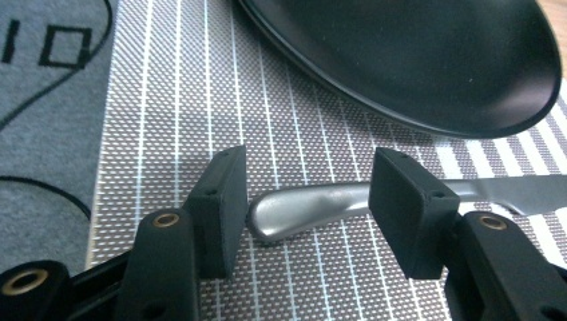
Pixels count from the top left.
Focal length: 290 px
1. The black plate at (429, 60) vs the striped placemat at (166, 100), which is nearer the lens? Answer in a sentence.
The closer one is the striped placemat.
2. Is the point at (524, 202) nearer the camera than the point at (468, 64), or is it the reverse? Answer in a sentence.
I'd say the point at (524, 202).
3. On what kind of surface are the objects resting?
They are resting on a woven placemat with light stripes.
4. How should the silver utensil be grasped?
By its handle, avoiding the blade.
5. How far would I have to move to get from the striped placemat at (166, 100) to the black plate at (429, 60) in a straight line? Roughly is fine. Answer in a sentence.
My estimate is 15 cm.
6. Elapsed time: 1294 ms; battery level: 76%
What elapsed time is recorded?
1294 ms
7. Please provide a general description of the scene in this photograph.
A silver table knife lies on a woven, striped placemat, with its handle positioned between the two dark jaws of a gripper. Part of a black dish is visible behind the knife. To the left is a grey surface with dark markings and a thin dark cable.
